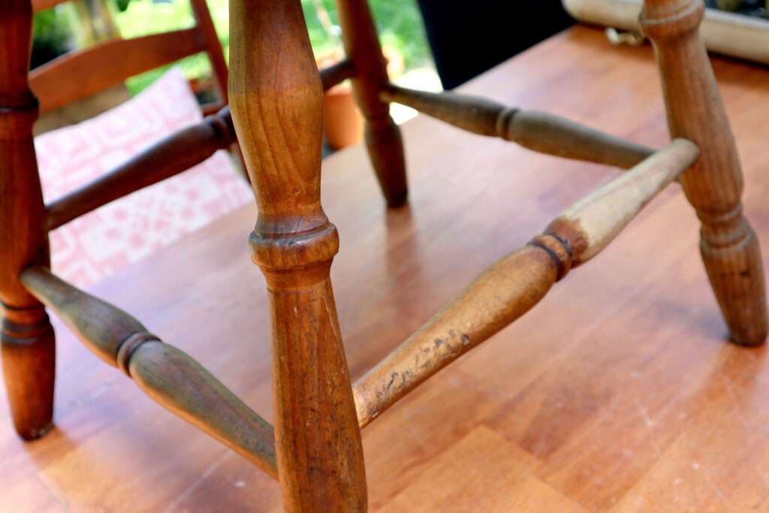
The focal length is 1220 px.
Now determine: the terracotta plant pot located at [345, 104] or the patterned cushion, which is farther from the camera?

The terracotta plant pot.

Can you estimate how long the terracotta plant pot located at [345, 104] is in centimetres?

21 cm.

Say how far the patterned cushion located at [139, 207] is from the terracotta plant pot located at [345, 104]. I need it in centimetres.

54 cm.

